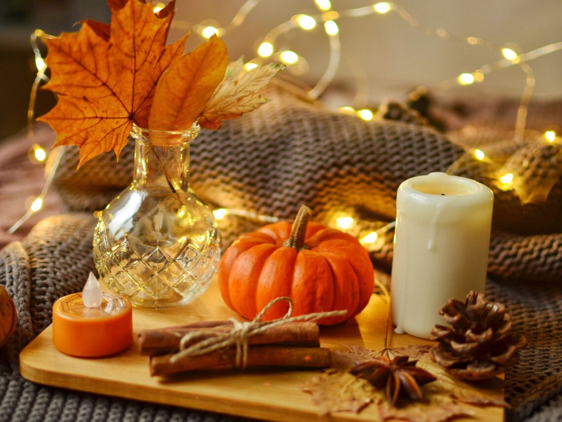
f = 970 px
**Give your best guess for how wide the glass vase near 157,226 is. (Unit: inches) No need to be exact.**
3

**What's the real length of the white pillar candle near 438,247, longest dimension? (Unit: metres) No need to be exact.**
0.09

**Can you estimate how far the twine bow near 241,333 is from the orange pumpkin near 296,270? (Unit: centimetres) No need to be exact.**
6

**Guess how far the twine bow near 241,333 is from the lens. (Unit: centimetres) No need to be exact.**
47

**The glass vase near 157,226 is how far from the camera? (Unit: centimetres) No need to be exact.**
54

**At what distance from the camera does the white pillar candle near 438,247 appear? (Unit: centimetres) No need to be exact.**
51

